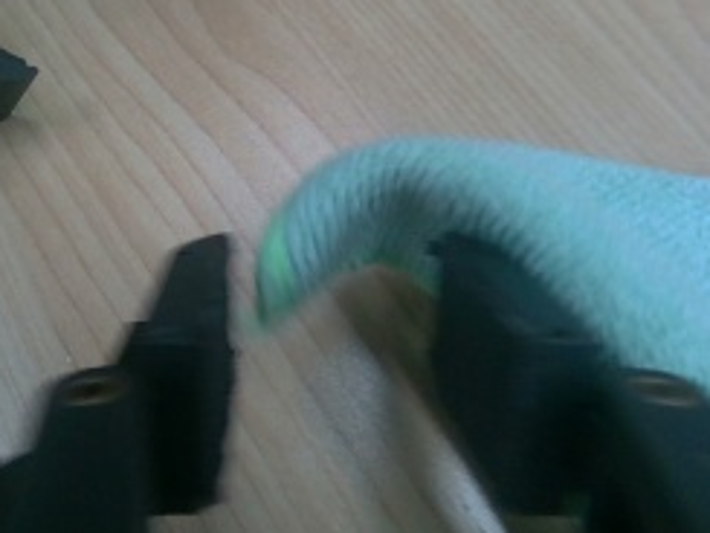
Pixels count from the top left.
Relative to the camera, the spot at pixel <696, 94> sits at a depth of 6 in.
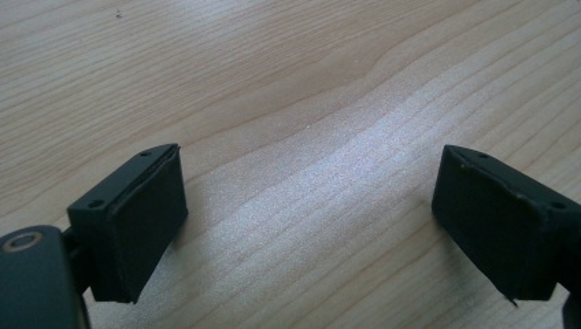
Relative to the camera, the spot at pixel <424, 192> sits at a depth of 4 in.
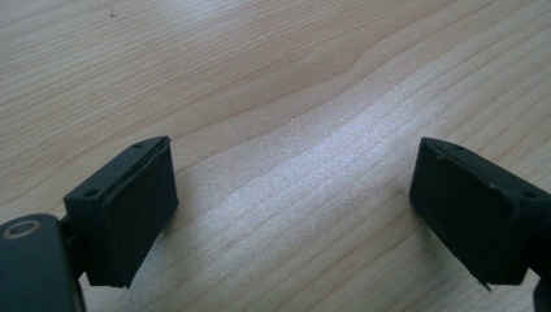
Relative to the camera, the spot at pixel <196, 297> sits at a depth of 3 in.
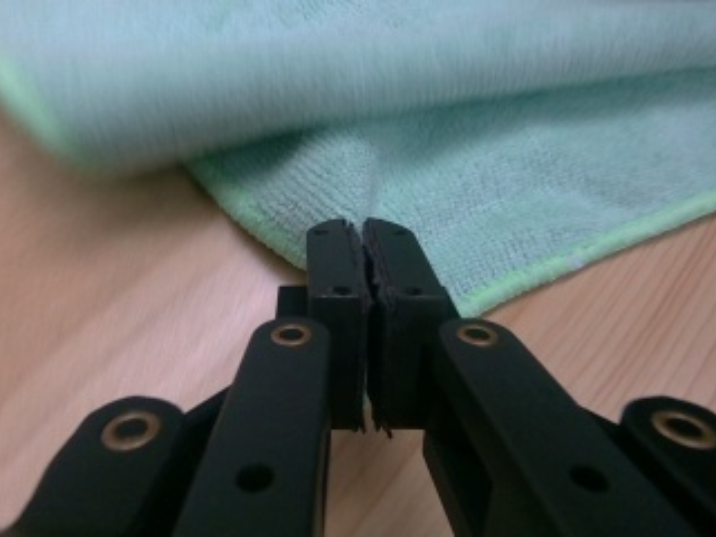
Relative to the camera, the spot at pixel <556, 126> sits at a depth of 6 in.
